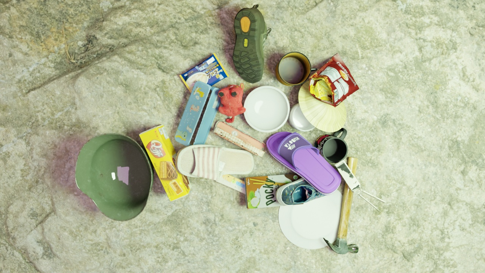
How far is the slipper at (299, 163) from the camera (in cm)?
107.3
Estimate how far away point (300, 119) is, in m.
1.10
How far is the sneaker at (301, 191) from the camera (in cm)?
111.3
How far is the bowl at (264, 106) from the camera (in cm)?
113.3
